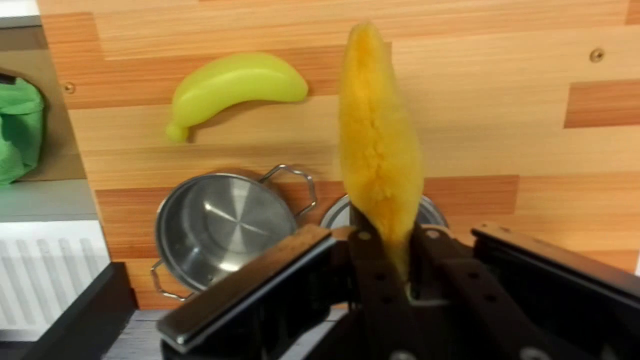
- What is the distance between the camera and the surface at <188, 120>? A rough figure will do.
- 23 cm
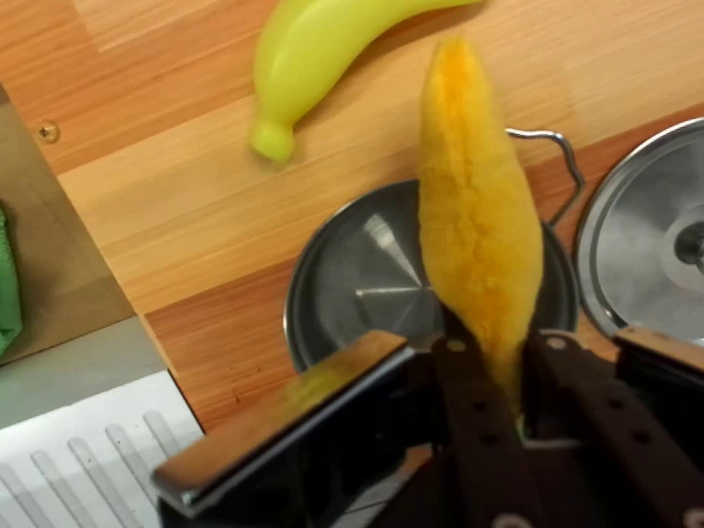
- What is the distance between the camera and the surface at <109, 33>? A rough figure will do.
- 19 cm
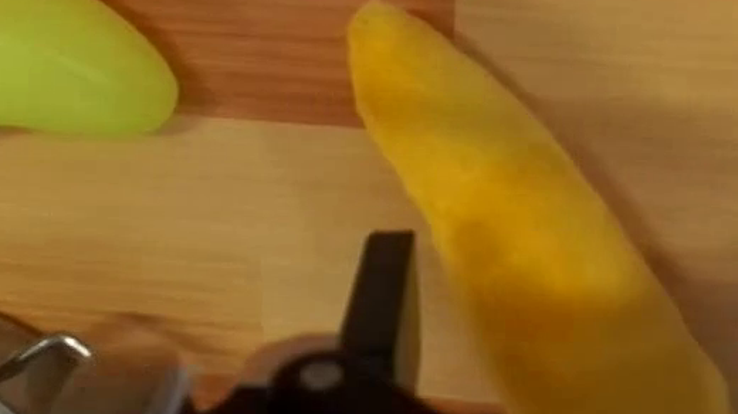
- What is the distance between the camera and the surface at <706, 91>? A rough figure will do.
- 19 cm
